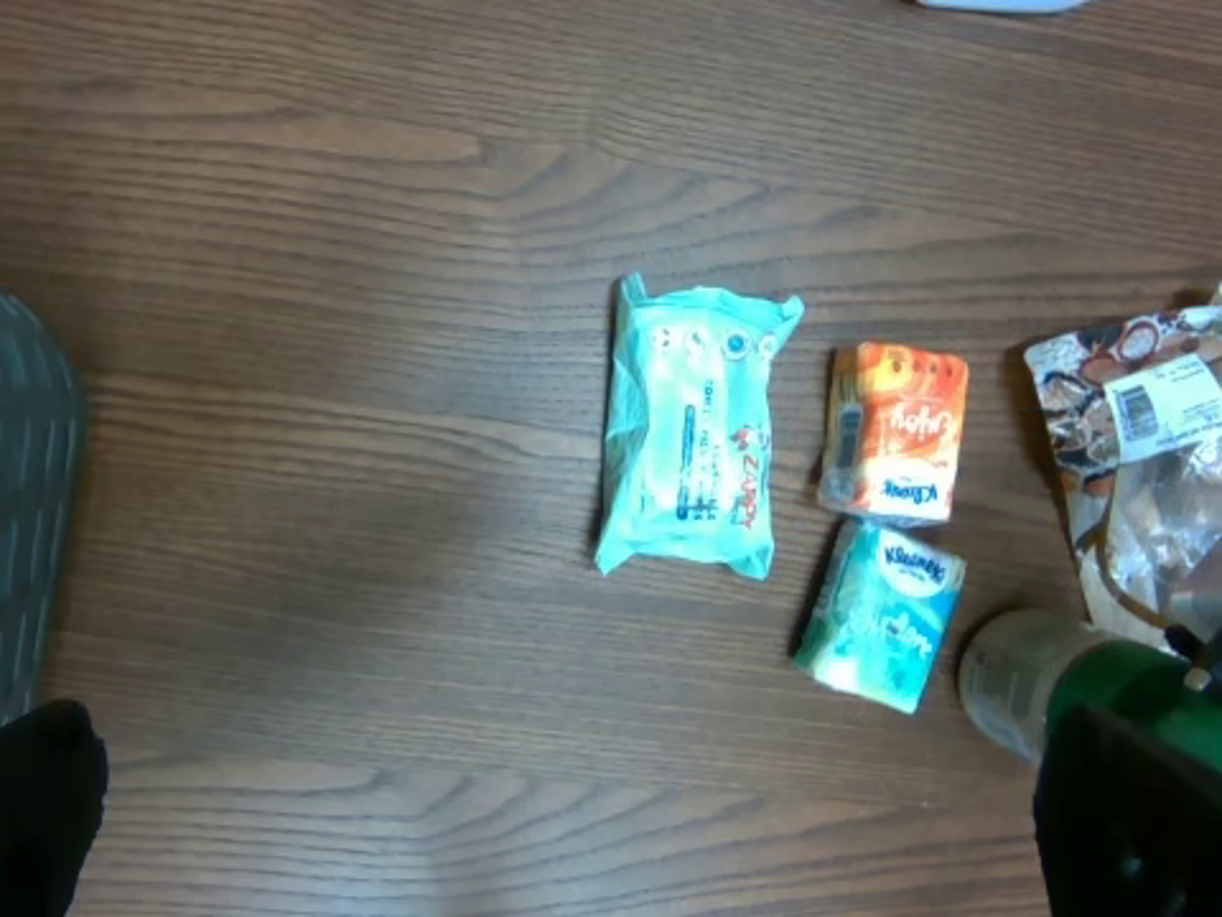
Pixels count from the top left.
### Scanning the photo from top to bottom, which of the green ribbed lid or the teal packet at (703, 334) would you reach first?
the teal packet

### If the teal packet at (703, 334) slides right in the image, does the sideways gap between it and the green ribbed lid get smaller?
yes

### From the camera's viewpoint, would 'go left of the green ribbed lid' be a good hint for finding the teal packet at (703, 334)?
yes

